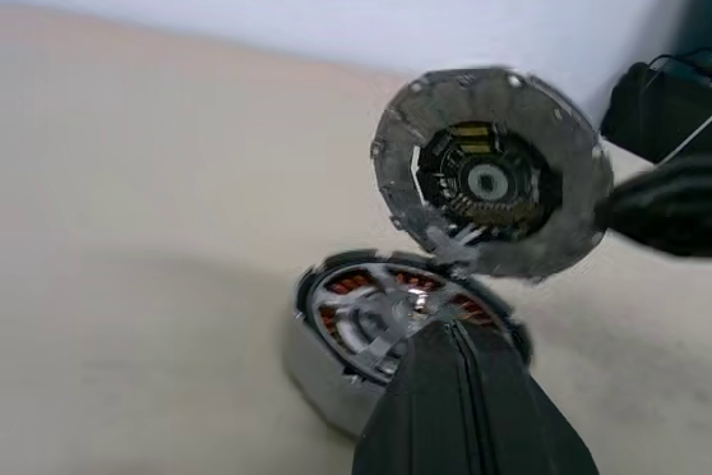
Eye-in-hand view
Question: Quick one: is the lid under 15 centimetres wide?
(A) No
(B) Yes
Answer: B

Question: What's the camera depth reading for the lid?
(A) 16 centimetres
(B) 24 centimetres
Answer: A

